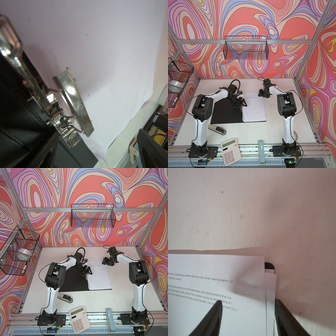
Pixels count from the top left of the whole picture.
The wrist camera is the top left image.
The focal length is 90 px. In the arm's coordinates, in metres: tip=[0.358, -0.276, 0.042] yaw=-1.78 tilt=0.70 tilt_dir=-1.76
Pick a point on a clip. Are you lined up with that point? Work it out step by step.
Clip: pixel (73, 101)
Spot straight below the gripper: (91, 132)
Offset right in the image ≈ -0.017 m
Offset up in the image ≈ 0.045 m
Image right, in the arm's axes = (cos(yaw), sin(yaw)) = (cos(-1.78), sin(-1.78)) = (-0.208, -0.978)
Image up, in the arm's axes = (-sin(yaw), cos(yaw)) = (0.978, -0.208)
Move = offset right * image right + offset up * image up = -0.017 * (-0.208, -0.978) + 0.045 * (0.978, -0.208) = (0.048, 0.007) m
Goal = tip + move = (0.358, -0.276) + (0.048, 0.007) = (0.406, -0.269) m
Distance to move = sqrt(0.048^2 + 0.007^2) = 0.049 m
Lined up (within 0.02 m)? 0.049 >= 0.02, so no
